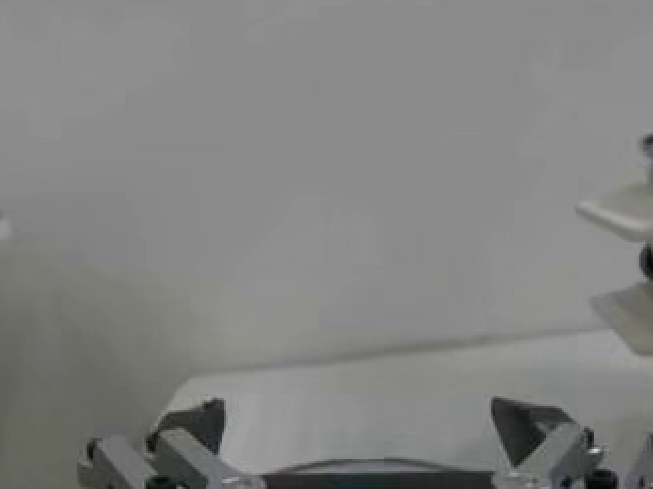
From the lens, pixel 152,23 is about 0.666 m away.
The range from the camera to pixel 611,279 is 0.684 m.
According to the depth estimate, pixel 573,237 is 0.678 m from the camera.
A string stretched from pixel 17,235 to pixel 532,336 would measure 0.566 m.
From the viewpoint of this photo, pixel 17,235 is 0.727 m away.
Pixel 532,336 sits 0.697 m from the camera.
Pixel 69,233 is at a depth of 0.721 m.
